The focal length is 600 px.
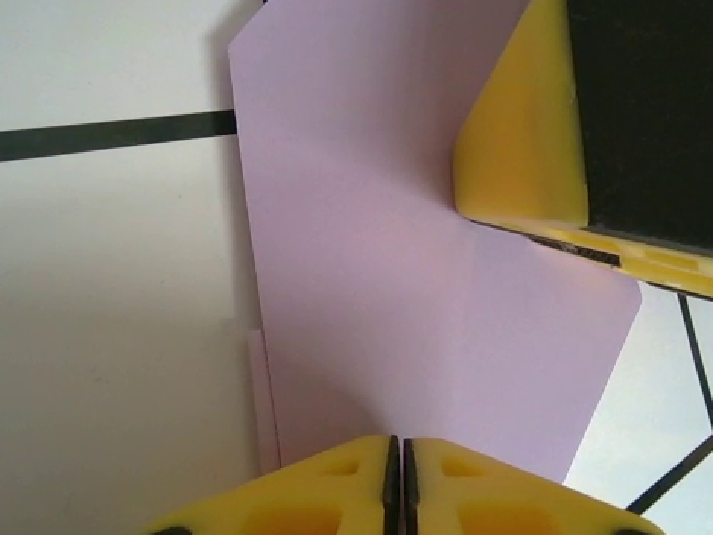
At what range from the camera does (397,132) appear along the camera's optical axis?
11.4 cm

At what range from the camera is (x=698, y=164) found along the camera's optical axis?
6.4 centimetres

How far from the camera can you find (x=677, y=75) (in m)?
0.067

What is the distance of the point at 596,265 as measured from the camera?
14.0 centimetres

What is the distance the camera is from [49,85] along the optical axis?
0.274ft

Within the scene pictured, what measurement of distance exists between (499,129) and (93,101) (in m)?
0.060

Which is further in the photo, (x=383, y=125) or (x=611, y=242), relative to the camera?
(x=383, y=125)

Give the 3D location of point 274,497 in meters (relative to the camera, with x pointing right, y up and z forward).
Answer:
(-0.010, -0.028, 0.074)

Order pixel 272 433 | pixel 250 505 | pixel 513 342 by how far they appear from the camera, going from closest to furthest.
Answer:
pixel 250 505 < pixel 272 433 < pixel 513 342

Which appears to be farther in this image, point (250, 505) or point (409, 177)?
point (409, 177)

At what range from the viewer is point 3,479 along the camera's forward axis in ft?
0.251

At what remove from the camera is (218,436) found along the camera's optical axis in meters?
0.090

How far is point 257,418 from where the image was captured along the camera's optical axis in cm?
9.4

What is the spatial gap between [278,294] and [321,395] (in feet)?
0.059

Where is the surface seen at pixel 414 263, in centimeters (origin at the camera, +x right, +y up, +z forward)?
(1.1, 0.1, 11.2)

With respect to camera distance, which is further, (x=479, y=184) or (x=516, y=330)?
(x=516, y=330)

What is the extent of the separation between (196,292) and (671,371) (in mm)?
123

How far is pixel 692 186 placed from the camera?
0.065 m

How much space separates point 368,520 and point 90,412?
0.040m

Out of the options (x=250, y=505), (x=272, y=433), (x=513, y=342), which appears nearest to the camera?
(x=250, y=505)

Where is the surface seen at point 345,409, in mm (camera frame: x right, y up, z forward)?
(-2, -24, 101)

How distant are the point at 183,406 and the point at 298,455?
0.066ft

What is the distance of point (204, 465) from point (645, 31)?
83mm
